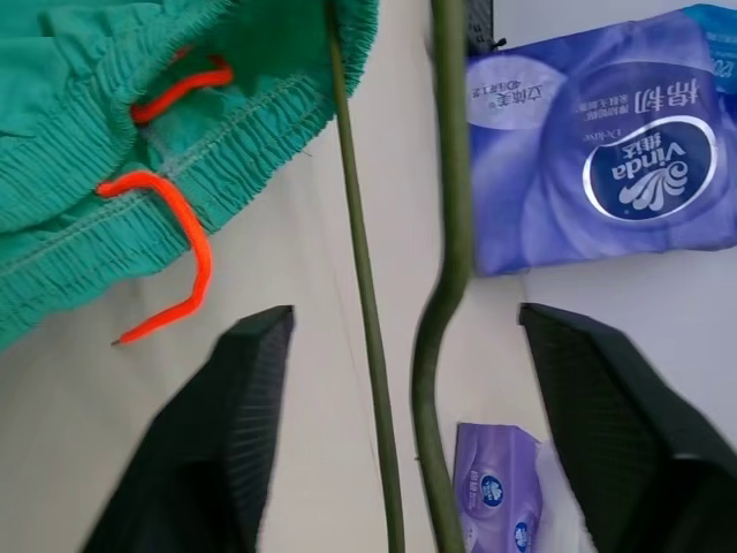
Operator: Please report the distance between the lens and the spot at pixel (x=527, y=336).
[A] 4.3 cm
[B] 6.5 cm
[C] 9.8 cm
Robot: [C]
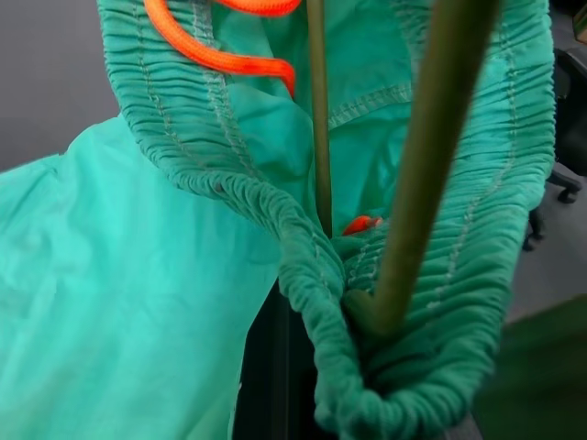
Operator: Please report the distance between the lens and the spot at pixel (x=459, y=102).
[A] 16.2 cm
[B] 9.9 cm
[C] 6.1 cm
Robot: [C]
